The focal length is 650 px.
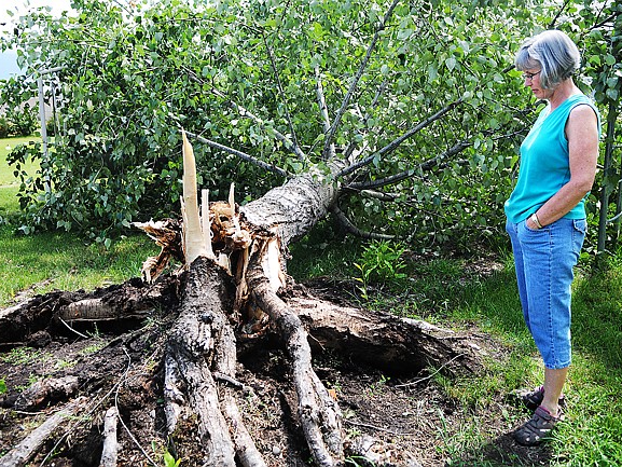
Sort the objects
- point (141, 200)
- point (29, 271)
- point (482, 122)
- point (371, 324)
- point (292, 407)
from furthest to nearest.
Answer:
1. point (141, 200)
2. point (29, 271)
3. point (482, 122)
4. point (371, 324)
5. point (292, 407)

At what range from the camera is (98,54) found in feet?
17.5

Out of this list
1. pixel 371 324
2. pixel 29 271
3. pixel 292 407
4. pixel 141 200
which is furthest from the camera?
pixel 141 200

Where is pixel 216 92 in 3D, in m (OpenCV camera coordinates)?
(-0.76, -1.14, 5.22)

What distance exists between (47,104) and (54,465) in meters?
5.41

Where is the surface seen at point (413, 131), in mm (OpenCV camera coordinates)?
(700, -700, 4448)

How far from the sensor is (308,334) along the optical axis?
324cm

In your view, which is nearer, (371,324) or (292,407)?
(292,407)

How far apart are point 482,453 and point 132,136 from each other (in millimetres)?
4062

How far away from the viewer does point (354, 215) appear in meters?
5.79

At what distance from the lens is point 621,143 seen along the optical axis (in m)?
4.68

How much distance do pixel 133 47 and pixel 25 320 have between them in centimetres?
265

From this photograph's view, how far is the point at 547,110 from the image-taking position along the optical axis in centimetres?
286

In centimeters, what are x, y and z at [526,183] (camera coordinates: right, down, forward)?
(92, -21, 279)

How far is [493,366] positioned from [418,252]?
2.09 m

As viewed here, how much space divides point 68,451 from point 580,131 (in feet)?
7.47

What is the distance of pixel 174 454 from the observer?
2271mm

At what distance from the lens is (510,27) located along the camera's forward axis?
4877mm

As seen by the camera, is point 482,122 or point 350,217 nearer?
point 482,122

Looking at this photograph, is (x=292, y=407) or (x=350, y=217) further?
(x=350, y=217)

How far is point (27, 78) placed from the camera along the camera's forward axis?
6.00 m

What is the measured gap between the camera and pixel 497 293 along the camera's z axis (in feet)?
14.3

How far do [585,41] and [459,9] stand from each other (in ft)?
2.48
